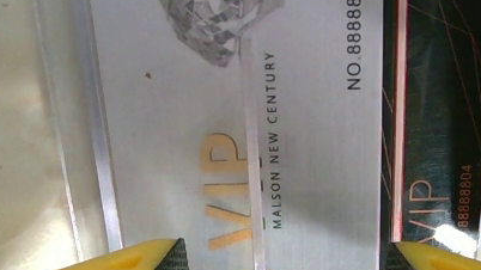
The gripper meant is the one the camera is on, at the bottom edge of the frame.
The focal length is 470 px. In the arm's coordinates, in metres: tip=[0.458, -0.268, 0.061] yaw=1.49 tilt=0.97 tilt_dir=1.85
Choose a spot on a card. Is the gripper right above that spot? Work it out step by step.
Card: at (172, 104)
Going straight down, the gripper lands at: (258, 252)
Error right in the picture ≈ -0.007 m
Error up in the picture ≈ 0.030 m
Picture right, in the arm's axes = (cos(yaw), sin(yaw)) = (cos(1.49), sin(1.49)) = (0.081, 0.997)
Picture up, in the arm's axes = (-sin(yaw), cos(yaw)) = (-0.997, 0.081)
Move = error right × picture right + error up × picture up = -0.007 × (0.081, 0.997) + 0.030 × (-0.997, 0.081) = (-0.030, -0.005) m
New position = tip + move = (0.458, -0.268) + (-0.030, -0.005) = (0.428, -0.273) m
Length of the move = √((-0.030)² + (-0.005)²) = 0.030 m
Lined up (within 0.02 m)? 0.030 ≥ 0.02, so no
